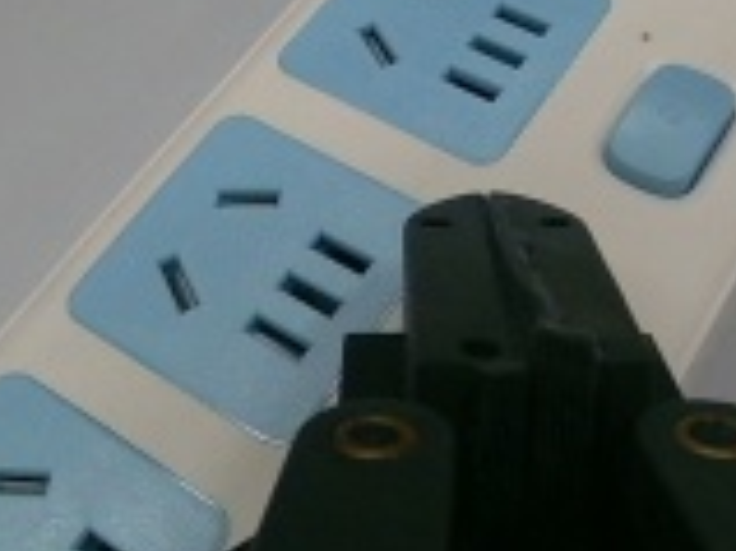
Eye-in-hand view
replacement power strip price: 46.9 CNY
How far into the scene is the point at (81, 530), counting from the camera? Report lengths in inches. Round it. 4 inches
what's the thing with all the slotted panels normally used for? It's used to plug in several electrical devices at once.
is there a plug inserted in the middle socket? No, the middle socket is empty.
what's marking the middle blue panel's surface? dark narrow slots
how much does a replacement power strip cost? 46.9 CNY
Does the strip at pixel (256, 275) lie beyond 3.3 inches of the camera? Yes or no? Yes
